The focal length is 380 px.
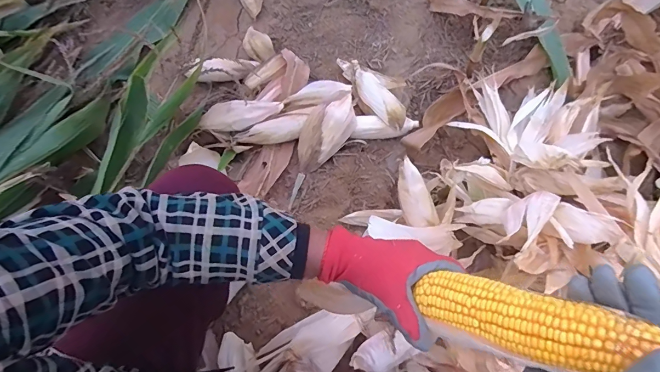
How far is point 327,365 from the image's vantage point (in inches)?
27.86

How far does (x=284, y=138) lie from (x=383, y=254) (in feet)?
1.881

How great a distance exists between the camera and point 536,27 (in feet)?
3.091

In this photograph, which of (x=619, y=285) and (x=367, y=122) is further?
(x=367, y=122)

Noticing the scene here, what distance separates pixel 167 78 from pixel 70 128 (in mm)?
267

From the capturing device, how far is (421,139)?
81.6 centimetres

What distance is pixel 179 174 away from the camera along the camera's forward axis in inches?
18.03

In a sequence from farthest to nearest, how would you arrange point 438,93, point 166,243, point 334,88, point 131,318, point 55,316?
point 438,93 > point 334,88 > point 131,318 > point 166,243 > point 55,316

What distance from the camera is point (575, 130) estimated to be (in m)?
0.784

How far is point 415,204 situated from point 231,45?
28.06 inches

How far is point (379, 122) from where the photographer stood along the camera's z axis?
85.6 centimetres

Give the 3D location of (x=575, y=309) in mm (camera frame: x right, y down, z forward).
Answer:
(175, 88, 270)

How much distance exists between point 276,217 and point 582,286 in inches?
10.52

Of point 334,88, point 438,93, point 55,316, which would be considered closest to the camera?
point 55,316

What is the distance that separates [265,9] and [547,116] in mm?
797

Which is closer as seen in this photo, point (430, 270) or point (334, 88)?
point (430, 270)

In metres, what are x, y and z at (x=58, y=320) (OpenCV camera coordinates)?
(-0.188, 0.093, 0.262)

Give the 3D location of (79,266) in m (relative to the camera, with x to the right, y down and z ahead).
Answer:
(-0.183, 0.059, 0.276)

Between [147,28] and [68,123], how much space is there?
0.355 metres

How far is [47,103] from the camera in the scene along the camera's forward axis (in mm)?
888

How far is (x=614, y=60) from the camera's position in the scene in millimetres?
970

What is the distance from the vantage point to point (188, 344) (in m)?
0.479

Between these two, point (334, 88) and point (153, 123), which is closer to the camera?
point (153, 123)
